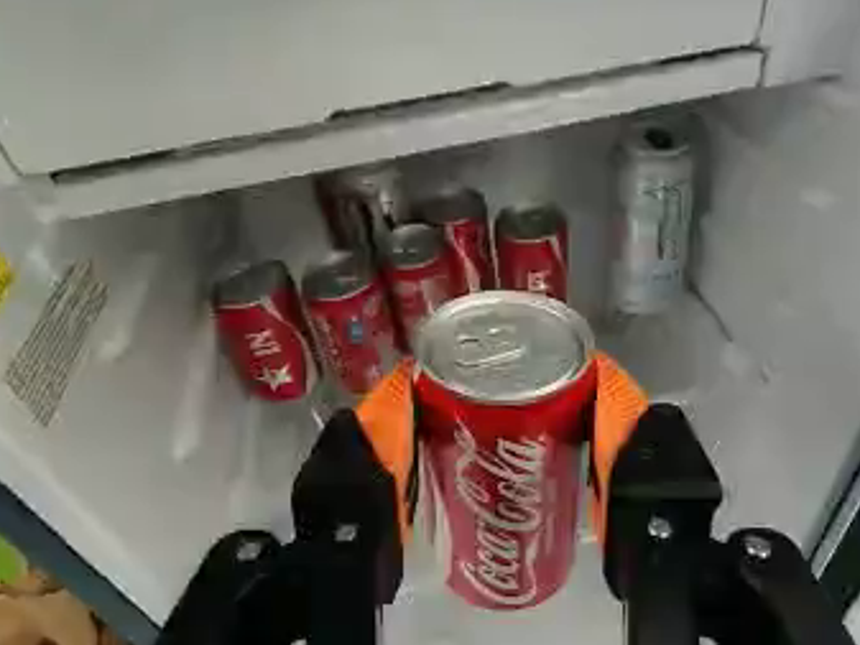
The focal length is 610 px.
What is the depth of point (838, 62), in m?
0.311
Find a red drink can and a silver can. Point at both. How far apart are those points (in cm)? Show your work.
Red drink can: at (534, 251), depth ~ 45.4 cm
Silver can: at (654, 154), depth ~ 42.8 cm
Difference in the image plane ~ 10.6 cm
Depth difference = 45.4 - 42.8 = 2.6 cm
Straight-line distance = sqrt(difference in the image plane**2 + depth difference**2) = sqrt(10.6**2 + 2.6**2) = 10.9 cm
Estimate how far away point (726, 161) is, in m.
0.437
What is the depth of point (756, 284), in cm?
44.0
